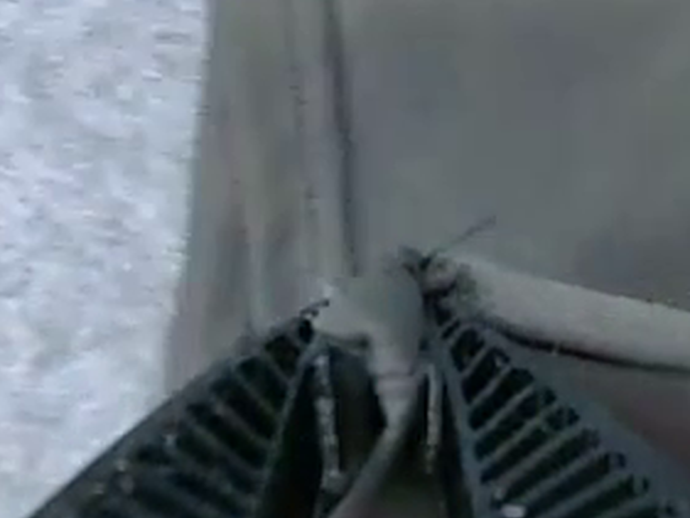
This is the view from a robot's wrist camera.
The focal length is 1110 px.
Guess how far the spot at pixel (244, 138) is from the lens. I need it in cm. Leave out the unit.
18.2
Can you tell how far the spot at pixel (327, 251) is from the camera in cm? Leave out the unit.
18.0
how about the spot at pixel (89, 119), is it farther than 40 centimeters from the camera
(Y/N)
N
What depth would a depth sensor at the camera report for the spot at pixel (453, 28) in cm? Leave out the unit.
17.9
